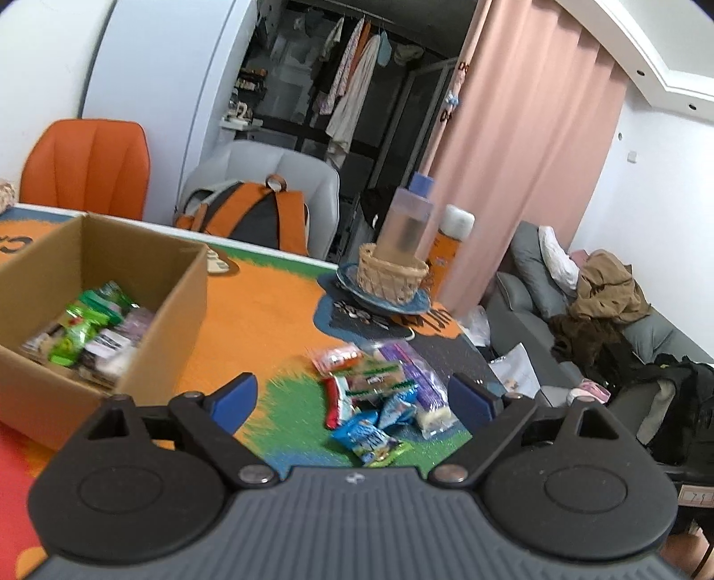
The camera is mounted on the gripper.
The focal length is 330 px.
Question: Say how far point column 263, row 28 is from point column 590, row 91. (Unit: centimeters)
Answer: 228.2

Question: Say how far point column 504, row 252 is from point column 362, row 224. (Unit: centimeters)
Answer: 95.5

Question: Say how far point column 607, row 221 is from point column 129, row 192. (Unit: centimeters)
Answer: 284.6

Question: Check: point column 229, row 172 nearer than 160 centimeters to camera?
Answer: yes

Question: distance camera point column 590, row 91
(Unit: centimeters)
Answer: 151.5

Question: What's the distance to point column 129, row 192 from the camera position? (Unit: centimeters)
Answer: 84.9

